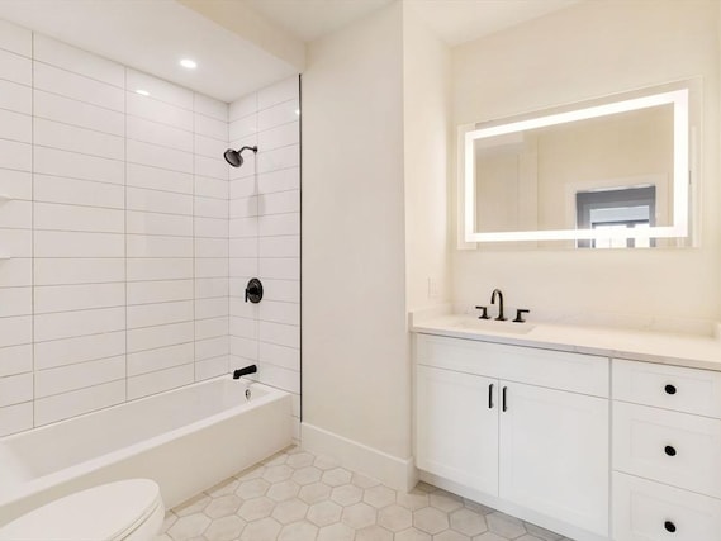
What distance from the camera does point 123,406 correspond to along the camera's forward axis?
2458mm

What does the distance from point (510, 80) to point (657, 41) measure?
28.3 inches

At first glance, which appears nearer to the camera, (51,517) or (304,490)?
(51,517)

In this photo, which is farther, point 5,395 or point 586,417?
point 5,395

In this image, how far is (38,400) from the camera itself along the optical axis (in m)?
2.14

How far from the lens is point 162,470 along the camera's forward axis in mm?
1925

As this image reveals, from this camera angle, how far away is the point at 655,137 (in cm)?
183

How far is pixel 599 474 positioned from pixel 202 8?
2865mm

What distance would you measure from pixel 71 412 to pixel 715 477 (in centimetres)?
311

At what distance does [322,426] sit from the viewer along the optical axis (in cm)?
246

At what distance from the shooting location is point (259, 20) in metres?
2.21

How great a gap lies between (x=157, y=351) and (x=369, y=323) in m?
1.54

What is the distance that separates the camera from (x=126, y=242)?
2.50 metres

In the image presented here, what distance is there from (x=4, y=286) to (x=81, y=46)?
143 cm

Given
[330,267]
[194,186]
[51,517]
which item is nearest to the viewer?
[51,517]

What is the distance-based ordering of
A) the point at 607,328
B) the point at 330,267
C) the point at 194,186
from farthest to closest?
1. the point at 194,186
2. the point at 330,267
3. the point at 607,328

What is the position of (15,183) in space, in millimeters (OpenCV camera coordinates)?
(-1827, -465, 2067)

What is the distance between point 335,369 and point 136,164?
1.89m

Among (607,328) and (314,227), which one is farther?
(314,227)

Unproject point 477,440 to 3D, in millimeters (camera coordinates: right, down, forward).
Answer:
(586, 850, 1852)

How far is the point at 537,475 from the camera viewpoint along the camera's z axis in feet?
5.46

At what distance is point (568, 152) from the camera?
2082 mm

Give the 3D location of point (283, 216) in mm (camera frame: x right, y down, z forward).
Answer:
(-544, -387, 2685)
